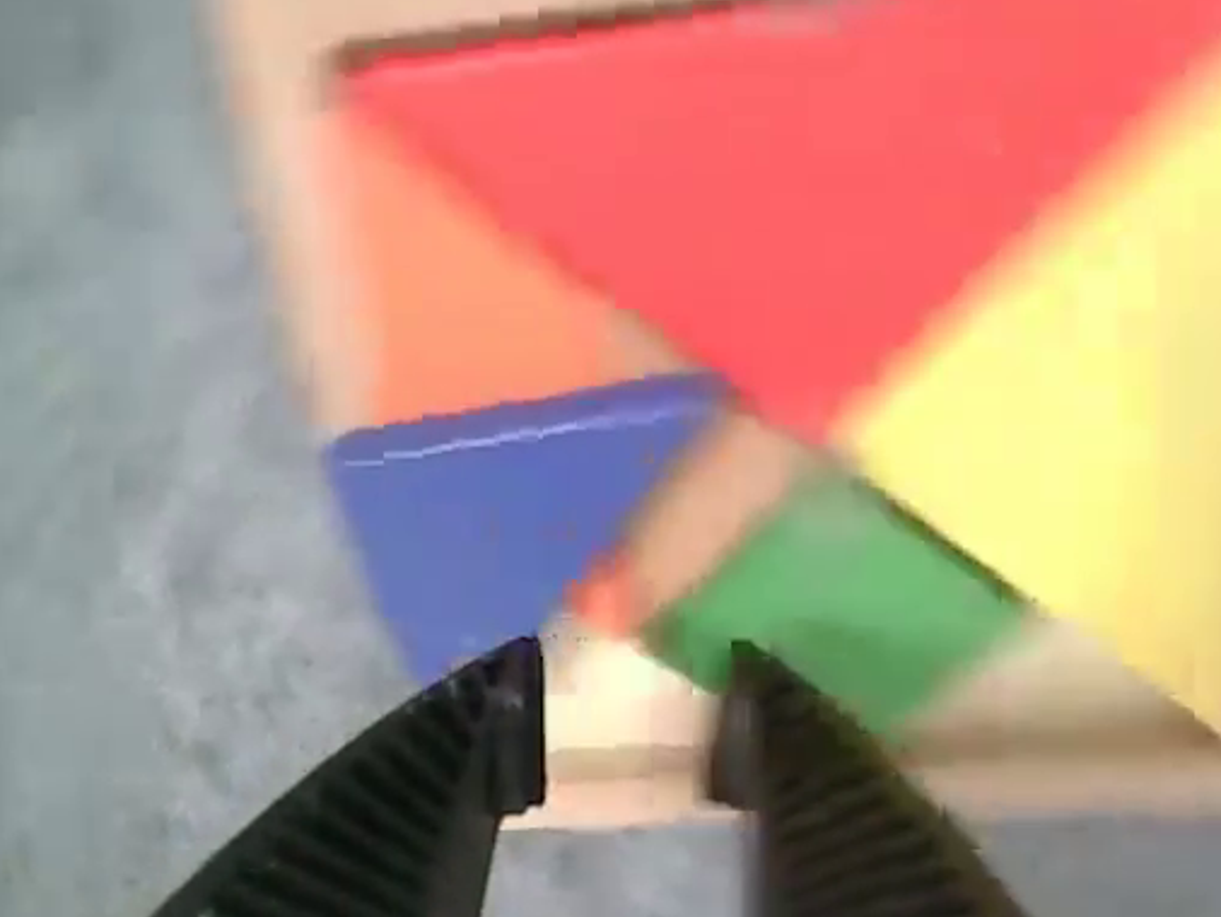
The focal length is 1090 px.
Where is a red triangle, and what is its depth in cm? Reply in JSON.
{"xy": [778, 177], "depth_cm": 11.5}
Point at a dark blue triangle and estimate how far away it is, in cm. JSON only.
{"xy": [478, 512], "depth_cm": 13.8}
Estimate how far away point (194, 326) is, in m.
0.14
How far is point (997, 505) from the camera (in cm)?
13.2
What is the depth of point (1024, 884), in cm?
17.2
